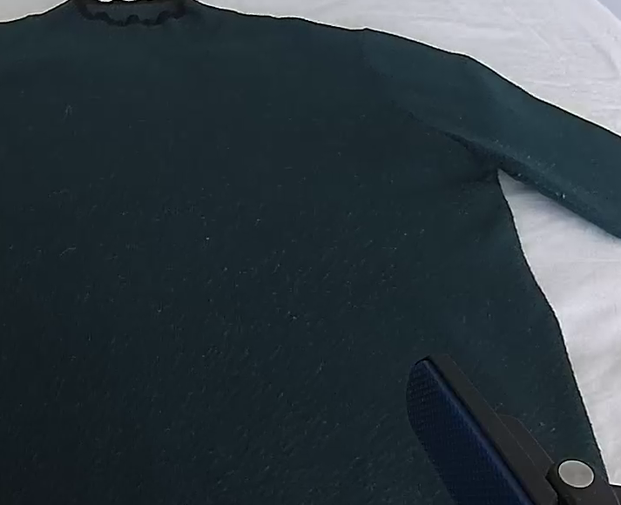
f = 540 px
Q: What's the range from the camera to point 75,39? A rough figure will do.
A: 38cm
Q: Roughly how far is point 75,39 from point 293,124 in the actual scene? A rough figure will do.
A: 19cm
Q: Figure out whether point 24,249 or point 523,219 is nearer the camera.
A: Point 24,249
